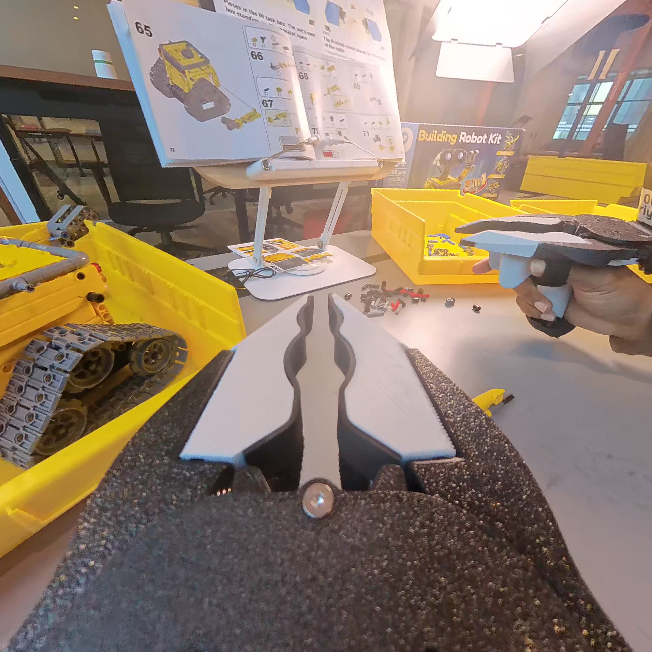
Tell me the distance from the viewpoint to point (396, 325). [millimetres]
354 mm
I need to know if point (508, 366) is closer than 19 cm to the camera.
no
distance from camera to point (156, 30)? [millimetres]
239 mm
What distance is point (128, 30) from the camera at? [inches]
9.0 in
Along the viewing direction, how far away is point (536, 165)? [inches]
35.1 in
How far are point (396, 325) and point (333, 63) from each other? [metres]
0.357 m
